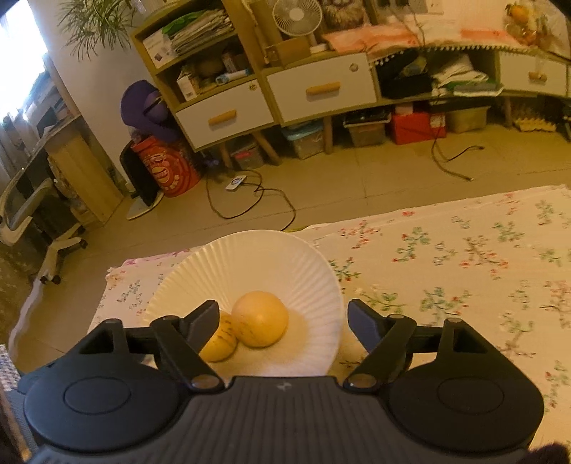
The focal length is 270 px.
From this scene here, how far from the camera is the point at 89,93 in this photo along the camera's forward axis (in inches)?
41.09

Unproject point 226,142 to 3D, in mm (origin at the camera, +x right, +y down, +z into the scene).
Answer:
(-244, -425, 1057)

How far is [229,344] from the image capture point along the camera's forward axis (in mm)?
224

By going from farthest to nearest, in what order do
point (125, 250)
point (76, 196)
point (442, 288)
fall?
point (76, 196) > point (125, 250) > point (442, 288)

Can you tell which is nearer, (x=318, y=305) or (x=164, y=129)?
(x=318, y=305)

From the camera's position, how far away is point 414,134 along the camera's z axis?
883 mm

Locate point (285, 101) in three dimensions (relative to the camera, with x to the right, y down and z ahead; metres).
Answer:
(0.008, -0.507, 0.864)

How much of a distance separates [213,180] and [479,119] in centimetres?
125.0

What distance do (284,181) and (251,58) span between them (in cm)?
49.1

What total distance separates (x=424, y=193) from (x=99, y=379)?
2.814ft

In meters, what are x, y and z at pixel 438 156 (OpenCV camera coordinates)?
(0.570, -0.317, 0.817)

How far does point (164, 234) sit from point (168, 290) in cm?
88.8

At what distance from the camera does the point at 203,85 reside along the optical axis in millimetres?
890

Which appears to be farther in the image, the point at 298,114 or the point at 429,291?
the point at 298,114

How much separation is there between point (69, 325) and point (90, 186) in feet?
2.946

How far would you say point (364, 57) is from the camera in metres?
0.700

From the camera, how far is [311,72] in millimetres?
768

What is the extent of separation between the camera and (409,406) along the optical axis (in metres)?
0.045

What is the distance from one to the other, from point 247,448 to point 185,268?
0.909 ft

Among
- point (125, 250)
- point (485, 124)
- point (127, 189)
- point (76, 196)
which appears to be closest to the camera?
point (485, 124)

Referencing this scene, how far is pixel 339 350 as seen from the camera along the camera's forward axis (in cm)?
20.9

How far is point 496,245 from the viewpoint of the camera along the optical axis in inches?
8.37

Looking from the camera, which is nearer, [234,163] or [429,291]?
[429,291]
